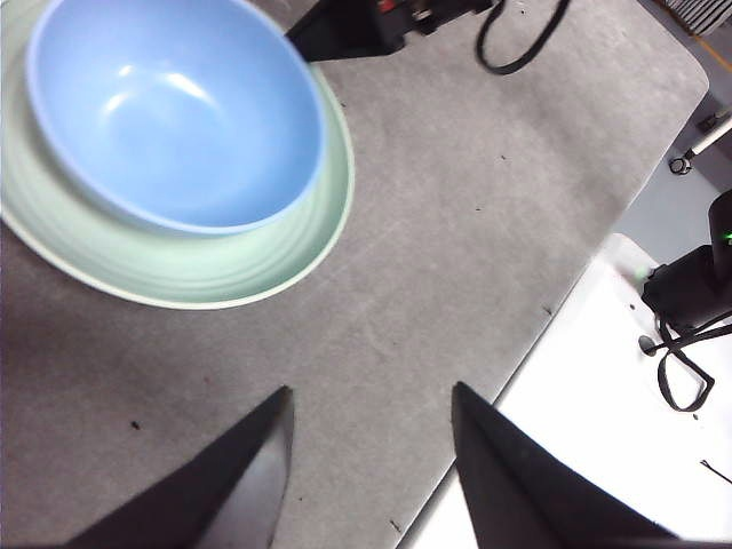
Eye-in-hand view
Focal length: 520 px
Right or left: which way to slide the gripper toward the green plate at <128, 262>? Left.
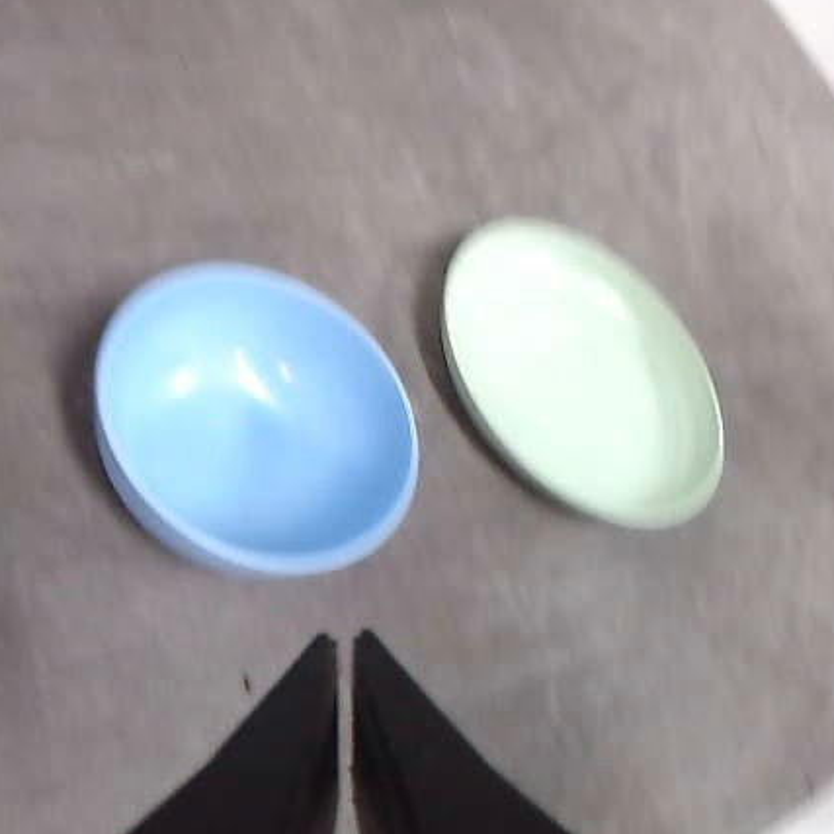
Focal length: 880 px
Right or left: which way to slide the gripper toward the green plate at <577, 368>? Right.
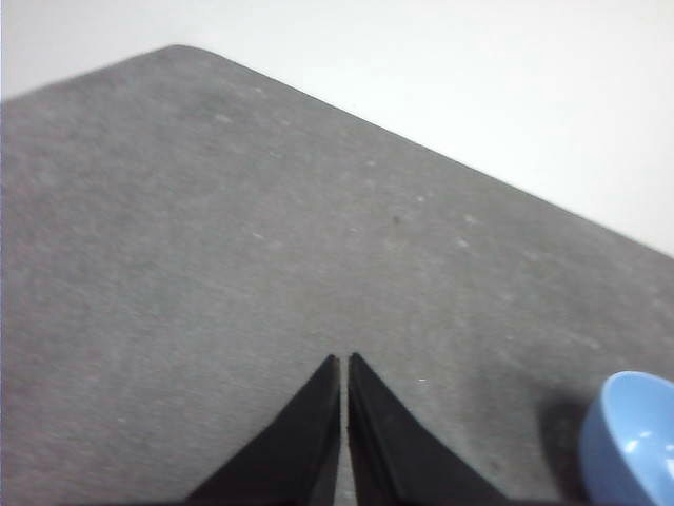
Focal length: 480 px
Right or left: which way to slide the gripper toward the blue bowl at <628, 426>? Right.
